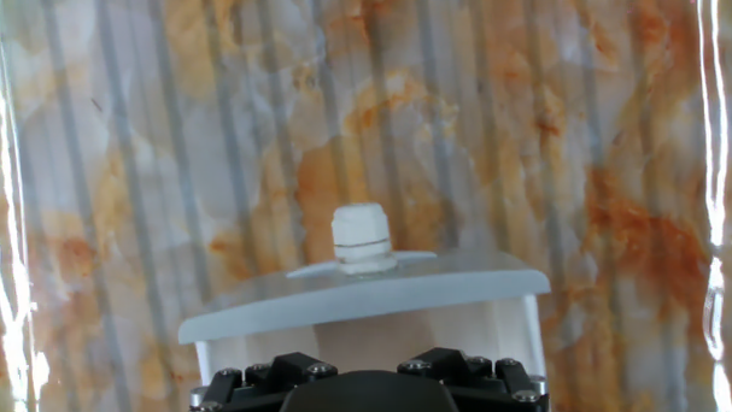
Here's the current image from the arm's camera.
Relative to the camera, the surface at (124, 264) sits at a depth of 16.9in.
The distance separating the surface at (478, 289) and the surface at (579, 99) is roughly 9.6in.
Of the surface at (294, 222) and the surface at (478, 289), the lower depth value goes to the surface at (478, 289).
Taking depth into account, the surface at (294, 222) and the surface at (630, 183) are 10.4in apart.
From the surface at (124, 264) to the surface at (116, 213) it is 1.6in.
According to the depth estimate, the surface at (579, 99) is 16.5in from the camera.
